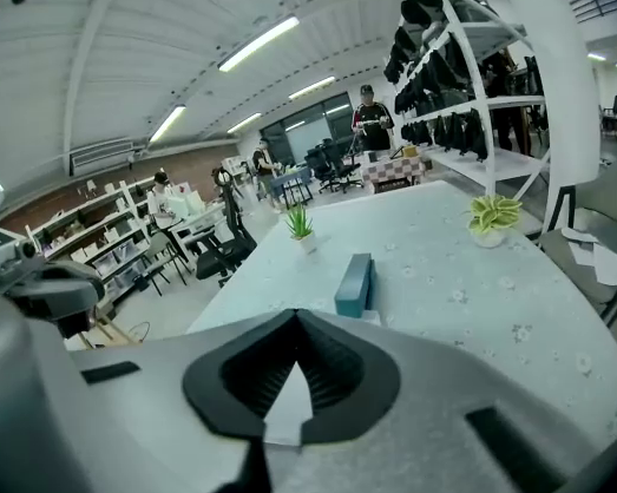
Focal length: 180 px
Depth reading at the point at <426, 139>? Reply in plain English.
Relative to the camera, the point at <426, 139> sits at a depth of 1.42 m.

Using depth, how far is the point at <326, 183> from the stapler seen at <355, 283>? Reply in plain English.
Between the point at <326, 183> and the stapler seen at <355, 283>, the distance is 4.83 m.

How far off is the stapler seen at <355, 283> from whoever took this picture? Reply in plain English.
From the viewpoint of this photo, the stapler seen at <355, 283> is 0.22 m away.

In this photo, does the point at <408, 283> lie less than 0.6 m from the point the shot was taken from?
yes

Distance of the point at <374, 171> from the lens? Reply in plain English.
The camera is separated from the point at <374, 171> by 1.72 m.

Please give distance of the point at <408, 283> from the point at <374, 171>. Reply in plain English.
Straight-line distance, the point at <408, 283> to the point at <374, 171>: 1.78 m.

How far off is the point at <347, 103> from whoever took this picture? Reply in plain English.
From where the picture was taken, the point at <347, 103> is about 3.92 m away.

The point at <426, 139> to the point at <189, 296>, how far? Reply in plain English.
Taking depth into account, the point at <426, 139> and the point at <189, 296> are 3.20 m apart.

